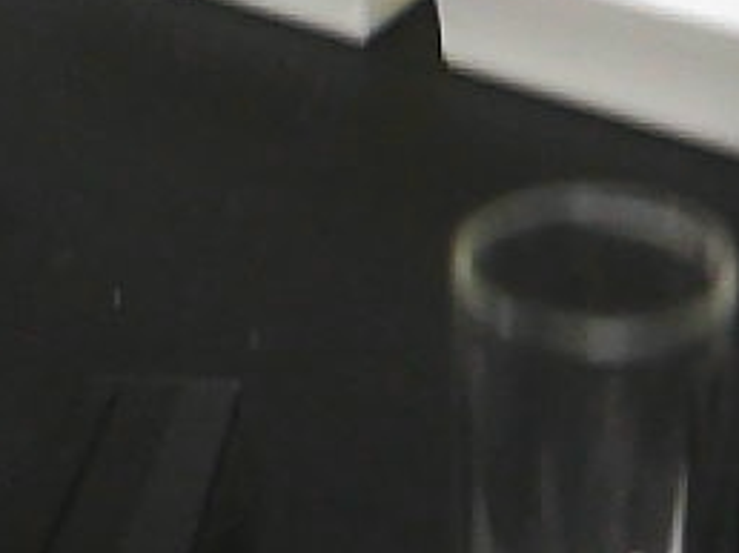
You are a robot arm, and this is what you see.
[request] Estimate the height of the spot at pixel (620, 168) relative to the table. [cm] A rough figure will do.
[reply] approx. 0 centimetres
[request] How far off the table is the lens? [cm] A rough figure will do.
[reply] approx. 24 centimetres
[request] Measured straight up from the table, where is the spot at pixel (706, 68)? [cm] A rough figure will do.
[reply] approx. 3 centimetres
